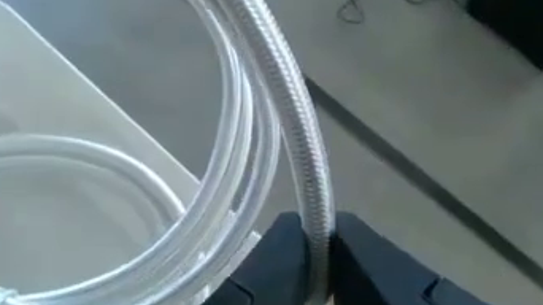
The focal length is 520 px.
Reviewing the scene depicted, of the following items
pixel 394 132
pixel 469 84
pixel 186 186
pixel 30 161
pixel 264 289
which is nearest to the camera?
pixel 264 289

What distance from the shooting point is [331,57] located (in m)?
1.832

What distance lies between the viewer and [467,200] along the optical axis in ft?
5.739

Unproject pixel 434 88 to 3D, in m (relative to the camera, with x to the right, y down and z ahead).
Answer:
(0.622, -0.246, 1.978)

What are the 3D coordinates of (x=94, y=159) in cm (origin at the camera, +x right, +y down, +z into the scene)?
(-6.9, 0.3, 20.3)

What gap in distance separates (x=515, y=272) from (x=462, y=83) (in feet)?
2.578

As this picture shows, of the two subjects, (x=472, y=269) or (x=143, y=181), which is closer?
(x=143, y=181)

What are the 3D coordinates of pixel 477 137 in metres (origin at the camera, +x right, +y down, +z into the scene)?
(0.774, -0.057, 1.945)

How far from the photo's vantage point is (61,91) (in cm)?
20.6

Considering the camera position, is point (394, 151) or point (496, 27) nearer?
point (394, 151)

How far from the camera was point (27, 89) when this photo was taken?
0.684 ft

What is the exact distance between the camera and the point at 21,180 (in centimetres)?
19.5

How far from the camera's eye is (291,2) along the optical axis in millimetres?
1915

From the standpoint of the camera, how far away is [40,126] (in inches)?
8.21

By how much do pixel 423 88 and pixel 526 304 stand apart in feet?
2.711

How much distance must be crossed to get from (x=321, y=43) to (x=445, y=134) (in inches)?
21.82

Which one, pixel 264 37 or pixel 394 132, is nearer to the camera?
pixel 264 37

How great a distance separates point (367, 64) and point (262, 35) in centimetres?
185.9

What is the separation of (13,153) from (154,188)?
0.174ft

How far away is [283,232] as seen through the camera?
9.7cm

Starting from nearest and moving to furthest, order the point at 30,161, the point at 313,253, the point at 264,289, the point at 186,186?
the point at 264,289, the point at 313,253, the point at 30,161, the point at 186,186

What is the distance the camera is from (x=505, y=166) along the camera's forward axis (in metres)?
1.936
